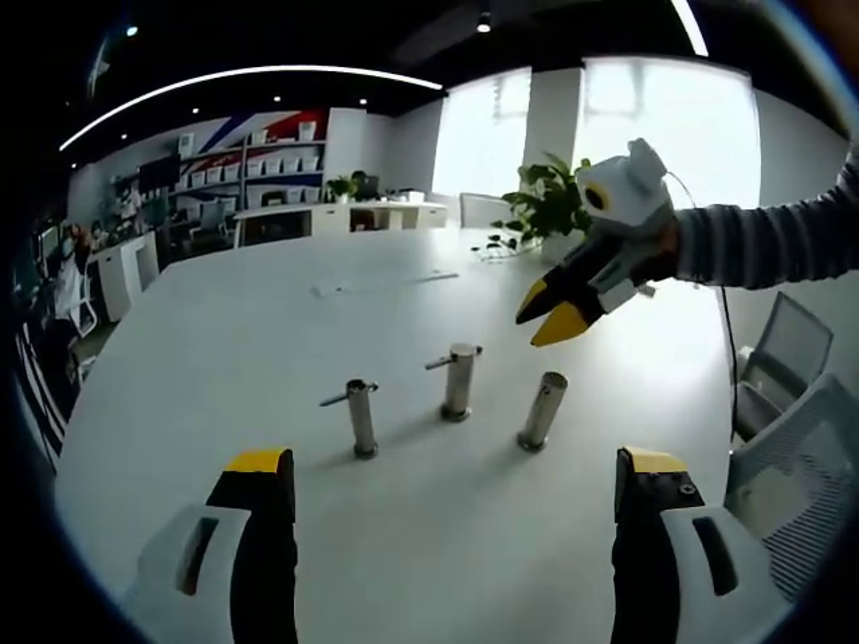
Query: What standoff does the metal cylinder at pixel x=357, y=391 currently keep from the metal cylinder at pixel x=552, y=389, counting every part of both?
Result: 10.9 cm
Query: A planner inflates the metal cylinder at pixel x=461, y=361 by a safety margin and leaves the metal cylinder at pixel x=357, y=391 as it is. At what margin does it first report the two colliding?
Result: 5.9 cm
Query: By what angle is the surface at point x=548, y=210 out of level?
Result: 66 deg
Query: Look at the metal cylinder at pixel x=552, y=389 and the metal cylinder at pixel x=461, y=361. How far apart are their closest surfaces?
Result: 4.3 cm
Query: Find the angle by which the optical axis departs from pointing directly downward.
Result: 64 deg
